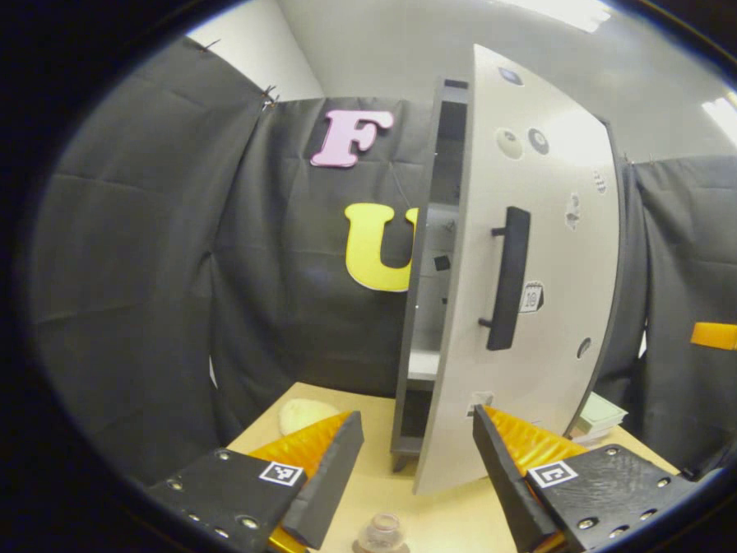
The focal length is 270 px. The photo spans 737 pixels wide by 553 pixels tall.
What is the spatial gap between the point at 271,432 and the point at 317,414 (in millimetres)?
200

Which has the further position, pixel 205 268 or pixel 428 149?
pixel 205 268

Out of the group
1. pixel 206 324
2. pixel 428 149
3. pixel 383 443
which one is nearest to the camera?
pixel 428 149

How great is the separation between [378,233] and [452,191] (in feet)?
0.966

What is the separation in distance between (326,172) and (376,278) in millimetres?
493

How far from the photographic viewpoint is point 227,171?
2.905 ft

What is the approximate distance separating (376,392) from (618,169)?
102.7cm

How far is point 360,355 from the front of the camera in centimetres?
86.3

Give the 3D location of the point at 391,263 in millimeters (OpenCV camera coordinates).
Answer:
(76, -47, 855)

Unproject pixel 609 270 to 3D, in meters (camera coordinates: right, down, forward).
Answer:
(0.395, -0.016, 0.302)

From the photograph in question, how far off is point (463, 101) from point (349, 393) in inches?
41.18

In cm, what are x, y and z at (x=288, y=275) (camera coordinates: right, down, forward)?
(-28.4, -0.6, 89.8)

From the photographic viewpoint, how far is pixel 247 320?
0.920 m

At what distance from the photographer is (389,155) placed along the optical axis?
2.960ft

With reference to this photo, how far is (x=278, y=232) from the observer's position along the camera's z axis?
2.986 ft

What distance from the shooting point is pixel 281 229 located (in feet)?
2.985

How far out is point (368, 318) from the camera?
855 mm

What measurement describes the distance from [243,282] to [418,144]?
2.913ft

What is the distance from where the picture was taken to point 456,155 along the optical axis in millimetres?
668

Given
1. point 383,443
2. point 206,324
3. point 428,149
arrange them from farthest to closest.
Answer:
point 206,324
point 383,443
point 428,149

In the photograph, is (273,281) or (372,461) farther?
(273,281)

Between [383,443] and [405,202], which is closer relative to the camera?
[383,443]

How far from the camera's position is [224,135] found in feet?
2.684
